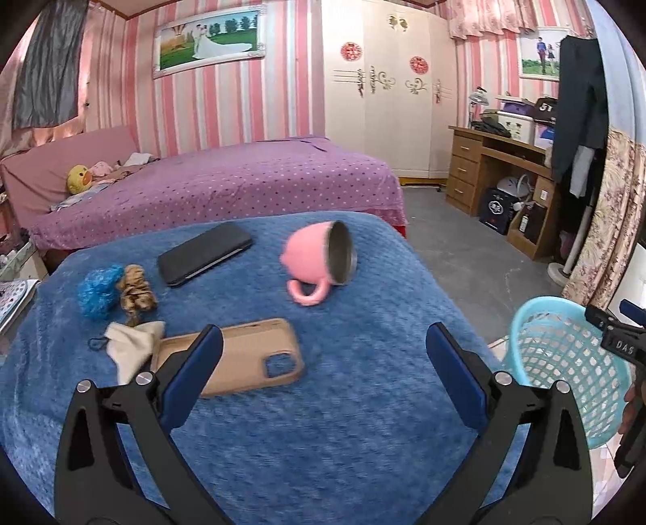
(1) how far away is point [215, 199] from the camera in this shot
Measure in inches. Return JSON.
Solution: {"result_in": 35.4}
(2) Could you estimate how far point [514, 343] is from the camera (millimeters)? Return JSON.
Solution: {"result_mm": 203}
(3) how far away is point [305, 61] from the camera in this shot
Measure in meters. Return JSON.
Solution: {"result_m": 2.186}
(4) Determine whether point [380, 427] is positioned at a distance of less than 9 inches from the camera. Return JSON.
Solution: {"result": true}
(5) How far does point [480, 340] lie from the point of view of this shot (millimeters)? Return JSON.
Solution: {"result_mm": 222}
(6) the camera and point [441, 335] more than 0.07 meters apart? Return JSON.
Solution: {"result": true}
